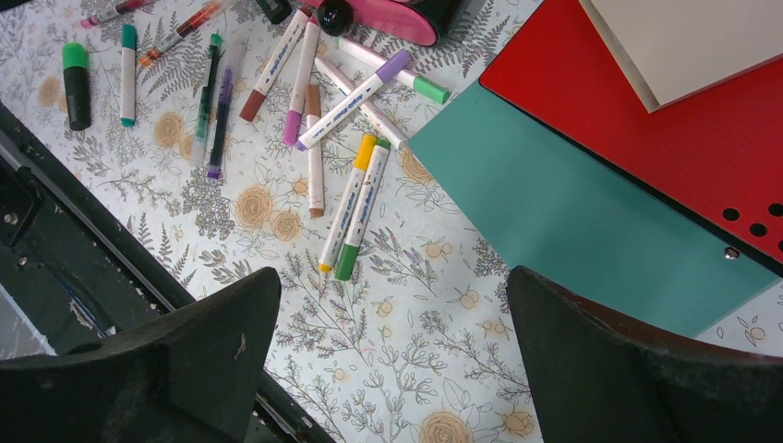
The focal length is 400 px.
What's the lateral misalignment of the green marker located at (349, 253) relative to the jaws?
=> Just about 0.037m to the left.
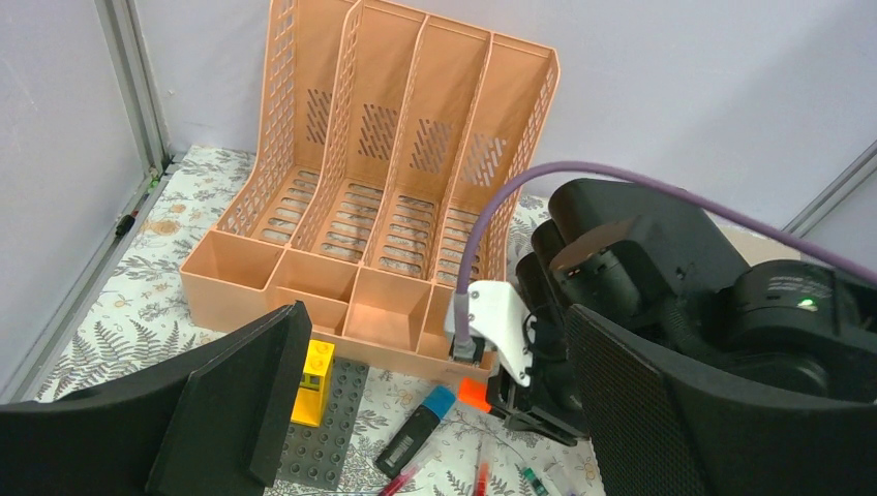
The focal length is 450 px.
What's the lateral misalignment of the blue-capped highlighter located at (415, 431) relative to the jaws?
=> Just about 0.023m to the left.
